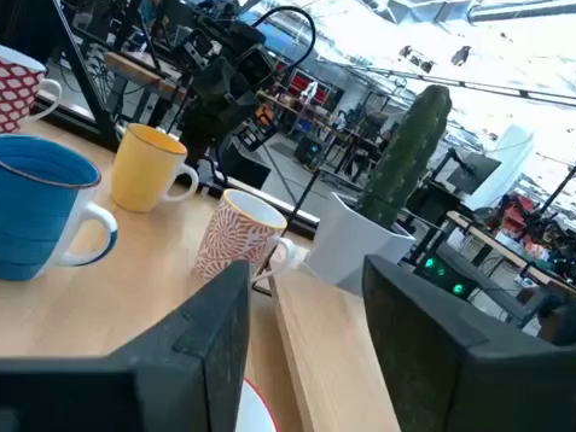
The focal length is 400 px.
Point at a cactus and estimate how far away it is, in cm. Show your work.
Position in the image: (400, 168)
Opposite edges: (370, 220), (446, 88)
Size in pixels = √((446 - 370)² + (220 - 88)²) = 152 px
Actual size ≈ 21.4 cm
Distance from the camera = focal length · actual size / size in pixels = 400 · 21.4 / 152 = 56.3 cm
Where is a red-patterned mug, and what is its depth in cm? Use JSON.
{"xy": [5, 76], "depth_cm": 51.0}
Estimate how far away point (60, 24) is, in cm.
64.9
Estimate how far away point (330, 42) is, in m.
5.139
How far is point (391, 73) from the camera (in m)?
4.865
